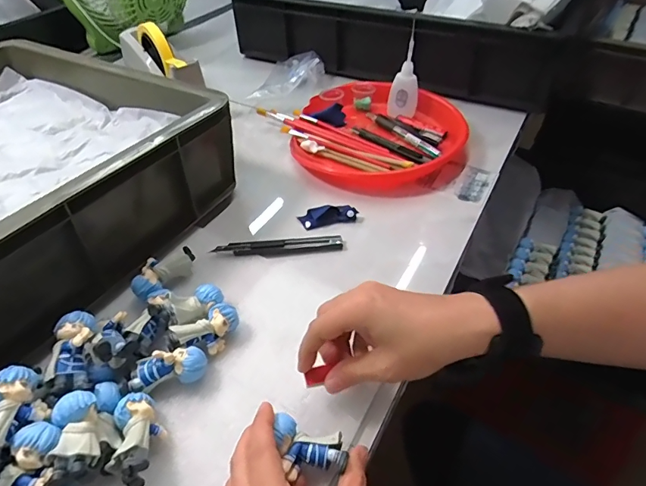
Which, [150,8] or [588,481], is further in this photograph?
[150,8]

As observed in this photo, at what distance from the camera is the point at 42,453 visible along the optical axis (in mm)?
278

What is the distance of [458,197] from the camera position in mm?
528

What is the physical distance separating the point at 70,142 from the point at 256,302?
31.4 centimetres

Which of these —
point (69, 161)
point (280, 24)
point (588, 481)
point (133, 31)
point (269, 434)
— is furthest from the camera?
point (280, 24)

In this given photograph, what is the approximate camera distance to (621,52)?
2.456 ft

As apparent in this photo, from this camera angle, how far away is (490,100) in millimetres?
677

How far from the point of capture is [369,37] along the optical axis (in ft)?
2.29

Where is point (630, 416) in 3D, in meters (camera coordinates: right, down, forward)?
(0.424, 0.239, 0.588)

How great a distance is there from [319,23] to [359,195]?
372mm

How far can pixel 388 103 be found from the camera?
2.163 feet

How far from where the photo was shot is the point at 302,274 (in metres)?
0.44

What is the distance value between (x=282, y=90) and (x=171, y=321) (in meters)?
0.46

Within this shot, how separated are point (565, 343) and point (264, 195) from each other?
0.38 meters

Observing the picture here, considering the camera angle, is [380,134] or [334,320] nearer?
[334,320]

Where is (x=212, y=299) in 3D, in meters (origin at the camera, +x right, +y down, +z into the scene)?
(-0.100, 0.051, 0.390)

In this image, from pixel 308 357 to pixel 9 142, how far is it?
1.546 feet

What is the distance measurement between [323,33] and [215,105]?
0.37 metres

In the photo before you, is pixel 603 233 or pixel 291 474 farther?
pixel 603 233

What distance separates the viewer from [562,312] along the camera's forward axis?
0.916 ft

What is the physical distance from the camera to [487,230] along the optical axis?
27.59 inches

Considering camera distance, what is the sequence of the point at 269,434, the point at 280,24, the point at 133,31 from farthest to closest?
the point at 280,24, the point at 133,31, the point at 269,434

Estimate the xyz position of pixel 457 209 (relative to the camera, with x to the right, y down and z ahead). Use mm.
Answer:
(163, -41, 514)
